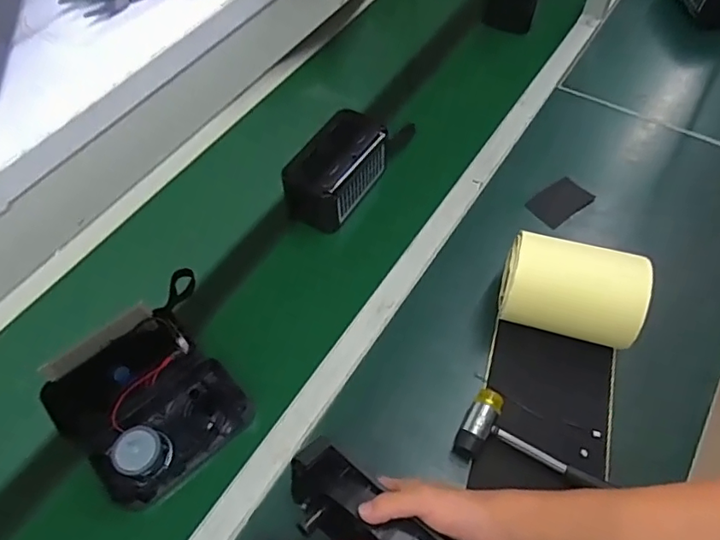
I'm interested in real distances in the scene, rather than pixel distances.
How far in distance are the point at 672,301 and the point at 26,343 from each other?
2.949ft

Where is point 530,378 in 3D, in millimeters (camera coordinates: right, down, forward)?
(213, 135, 677)

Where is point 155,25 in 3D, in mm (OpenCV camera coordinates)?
(-108, -129, 286)

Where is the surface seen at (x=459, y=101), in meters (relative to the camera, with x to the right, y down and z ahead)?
(0.201, -0.339, 1.090)

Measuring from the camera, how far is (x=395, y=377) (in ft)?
2.33

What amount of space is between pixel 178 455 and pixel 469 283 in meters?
0.44

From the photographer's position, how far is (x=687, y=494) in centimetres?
40.4

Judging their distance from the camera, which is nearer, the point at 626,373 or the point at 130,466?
the point at 130,466

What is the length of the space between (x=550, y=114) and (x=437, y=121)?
0.717 ft

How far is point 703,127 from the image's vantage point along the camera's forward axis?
1.19 m

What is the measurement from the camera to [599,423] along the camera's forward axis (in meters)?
0.65

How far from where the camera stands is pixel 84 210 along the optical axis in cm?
27.4

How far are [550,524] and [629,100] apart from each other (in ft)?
3.66

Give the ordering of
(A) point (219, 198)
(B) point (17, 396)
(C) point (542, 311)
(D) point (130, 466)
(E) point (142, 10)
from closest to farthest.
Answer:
(E) point (142, 10) → (D) point (130, 466) → (C) point (542, 311) → (B) point (17, 396) → (A) point (219, 198)

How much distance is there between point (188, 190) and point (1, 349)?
340 millimetres

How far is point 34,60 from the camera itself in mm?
272

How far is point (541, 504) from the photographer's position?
1.449 feet

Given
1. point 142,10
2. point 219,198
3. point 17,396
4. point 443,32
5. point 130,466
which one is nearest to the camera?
point 142,10

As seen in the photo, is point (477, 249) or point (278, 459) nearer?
point (278, 459)

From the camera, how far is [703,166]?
0.91 meters

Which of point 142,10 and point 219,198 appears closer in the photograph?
point 142,10

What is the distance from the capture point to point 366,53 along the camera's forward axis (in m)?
1.21

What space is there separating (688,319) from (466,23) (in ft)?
2.21
